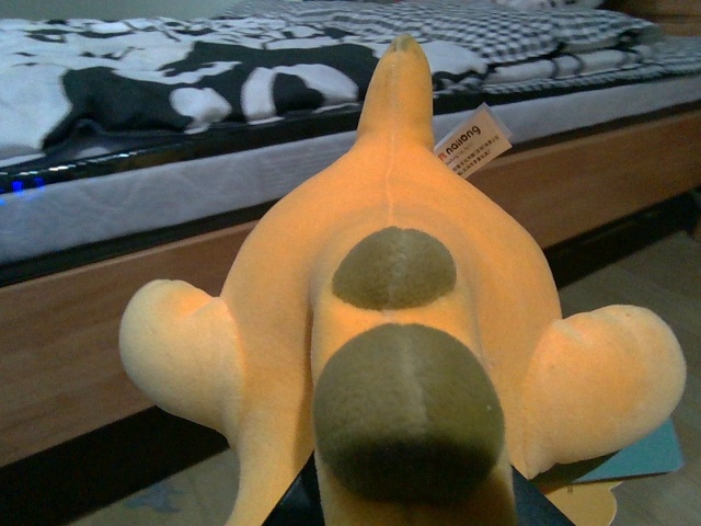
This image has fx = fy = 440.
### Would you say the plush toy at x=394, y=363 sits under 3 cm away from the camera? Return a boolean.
false

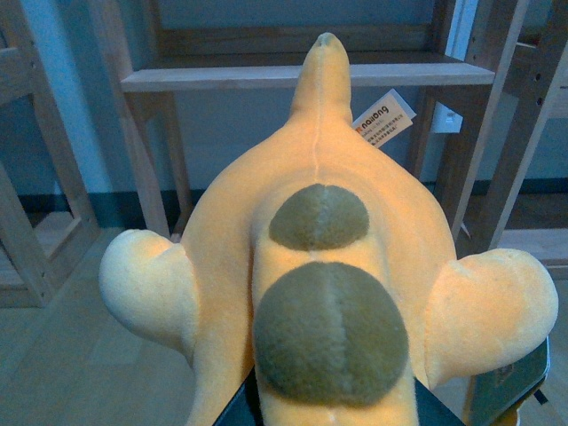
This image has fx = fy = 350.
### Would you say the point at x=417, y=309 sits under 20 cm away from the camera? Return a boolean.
true

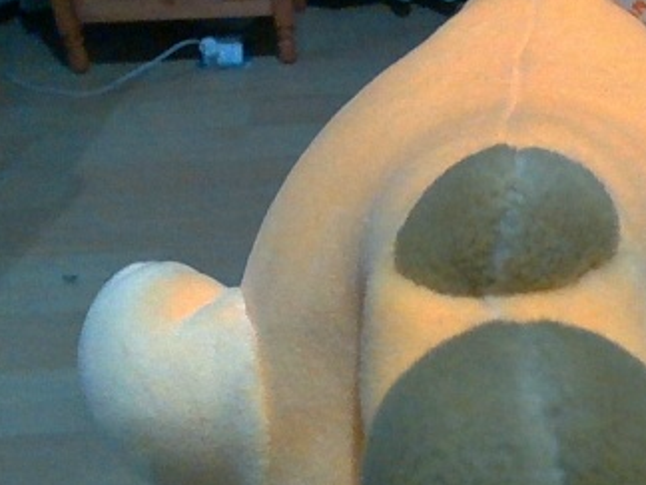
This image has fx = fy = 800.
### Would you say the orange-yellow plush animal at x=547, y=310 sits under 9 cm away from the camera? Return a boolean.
true

